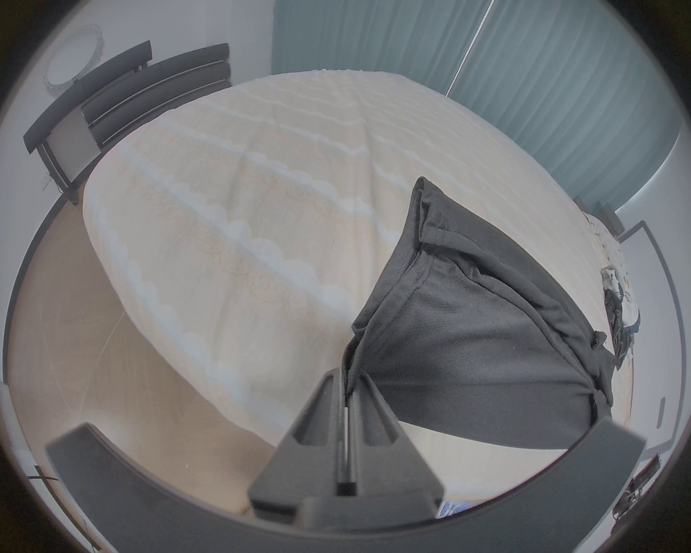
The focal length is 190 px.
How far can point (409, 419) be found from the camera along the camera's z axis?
0.100 m

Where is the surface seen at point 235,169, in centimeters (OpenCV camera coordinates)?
(-10.2, -10.0, 14.4)

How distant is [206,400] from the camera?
0.255 feet

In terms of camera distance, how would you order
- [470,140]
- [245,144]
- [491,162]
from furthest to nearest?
[470,140]
[491,162]
[245,144]

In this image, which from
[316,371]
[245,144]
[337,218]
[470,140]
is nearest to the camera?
[316,371]

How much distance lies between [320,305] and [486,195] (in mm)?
289

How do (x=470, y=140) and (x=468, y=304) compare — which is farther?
(x=470, y=140)

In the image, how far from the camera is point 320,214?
140 millimetres

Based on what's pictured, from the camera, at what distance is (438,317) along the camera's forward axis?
12.4cm

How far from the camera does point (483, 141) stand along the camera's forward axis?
1.240ft

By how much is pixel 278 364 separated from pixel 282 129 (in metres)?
0.255

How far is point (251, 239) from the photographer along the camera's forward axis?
4.65 inches

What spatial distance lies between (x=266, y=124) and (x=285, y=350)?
0.267m

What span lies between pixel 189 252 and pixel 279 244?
62mm

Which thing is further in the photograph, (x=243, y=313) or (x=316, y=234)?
(x=316, y=234)

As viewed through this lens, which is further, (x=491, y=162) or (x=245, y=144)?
(x=491, y=162)

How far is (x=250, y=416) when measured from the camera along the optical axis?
0.077 meters

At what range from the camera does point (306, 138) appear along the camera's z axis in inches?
7.36

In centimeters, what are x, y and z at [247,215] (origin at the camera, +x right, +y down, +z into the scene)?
(-7.2, -4.6, 12.5)

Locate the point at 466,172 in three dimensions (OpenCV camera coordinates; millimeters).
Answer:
(192, -164, 238)

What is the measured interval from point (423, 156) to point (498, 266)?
0.593 ft

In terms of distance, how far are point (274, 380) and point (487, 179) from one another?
400 millimetres

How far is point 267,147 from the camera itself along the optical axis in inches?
6.59
